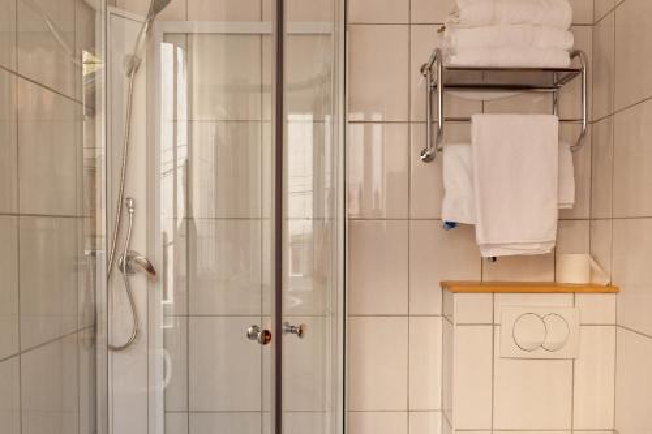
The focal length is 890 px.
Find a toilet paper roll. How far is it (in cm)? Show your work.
Pixel: (579, 270)
Opposite edges: (557, 265), (608, 278)
Size in the image = √((608 - 557)² + (278 - 265)²) = 53 px
Real size ≈ 16.4 cm
Distance = focal length · real size / size in the image = 890 · 16.4 / 53 = 275.4 cm
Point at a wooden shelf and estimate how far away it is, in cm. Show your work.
Pixel: (524, 287)
Opposite edges: (441, 284), (620, 289)
Size in the image = √((620 - 441)² + (289 - 284)²) = 179 px
Real size ≈ 54.6 cm
Distance = focal length · real size / size in the image = 890 · 54.6 / 179 = 271.5 cm
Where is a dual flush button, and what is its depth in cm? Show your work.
Pixel: (539, 332)
Opposite edges: (501, 331), (578, 332)
Size in the image = √((578 - 501)² + (332 - 331)²) = 77 px
Real size ≈ 23.3 cm
Distance = focal length · real size / size in the image = 890 · 23.3 / 77 = 269.3 cm
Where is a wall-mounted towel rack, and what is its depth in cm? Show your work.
Pixel: (496, 84)
Opposite edges: (425, 98), (587, 81)
Size in the image = √((587 - 425)² + (98 - 81)²) = 163 px
Real size ≈ 51.3 cm
Distance = focal length · real size / size in the image = 890 · 51.3 / 163 = 280.1 cm
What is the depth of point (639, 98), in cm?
259.7
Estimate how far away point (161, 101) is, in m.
1.974
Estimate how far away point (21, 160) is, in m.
1.879
